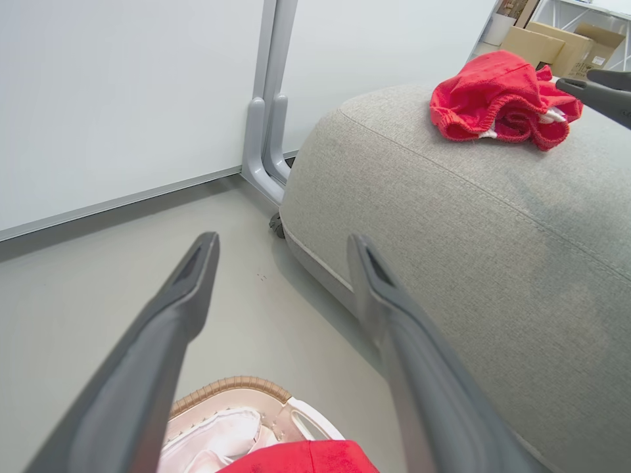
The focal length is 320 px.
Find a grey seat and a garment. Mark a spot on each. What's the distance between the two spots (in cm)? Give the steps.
Grey seat: at (534, 240), depth ≈ 30.0 cm
Garment: at (499, 102), depth ≈ 33.8 cm
Difference across the image ≈ 14.8 cm
Depth difference = 33.8 - 30.0 = 3.8 cm
Distance = sqrt(difference across the image^2 + depth difference^2) = sqrt(14.8^2 + 3.8^2) = 15.3 cm
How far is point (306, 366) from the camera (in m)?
0.490
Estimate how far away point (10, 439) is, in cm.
35.3
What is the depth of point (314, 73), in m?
0.727
